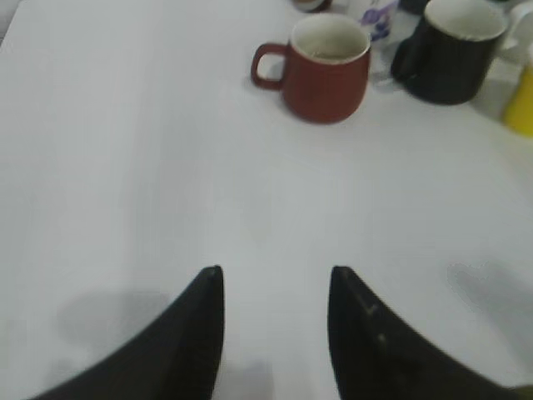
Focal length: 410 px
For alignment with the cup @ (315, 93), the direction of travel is right.
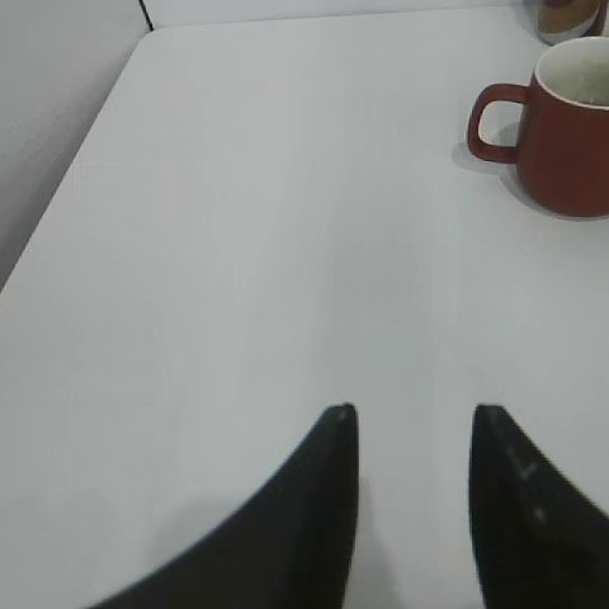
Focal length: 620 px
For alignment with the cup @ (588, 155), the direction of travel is right.
